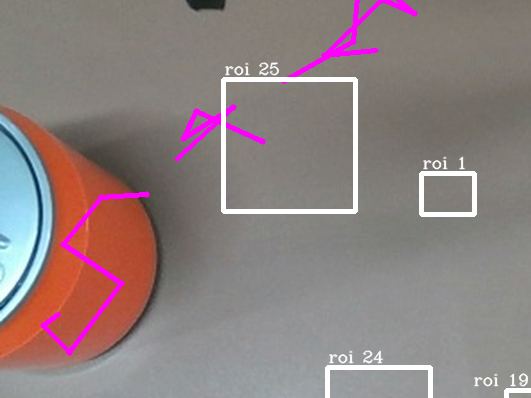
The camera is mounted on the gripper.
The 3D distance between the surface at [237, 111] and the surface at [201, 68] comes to 5 cm.
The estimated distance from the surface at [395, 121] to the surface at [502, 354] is 23 cm.
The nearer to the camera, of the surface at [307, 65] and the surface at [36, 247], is the surface at [36, 247].
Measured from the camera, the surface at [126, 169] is 66 cm away.
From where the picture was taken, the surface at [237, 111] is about 66 cm away.
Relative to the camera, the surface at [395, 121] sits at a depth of 64 cm.
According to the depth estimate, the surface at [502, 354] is 58 cm from the camera.
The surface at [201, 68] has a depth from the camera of 67 cm.
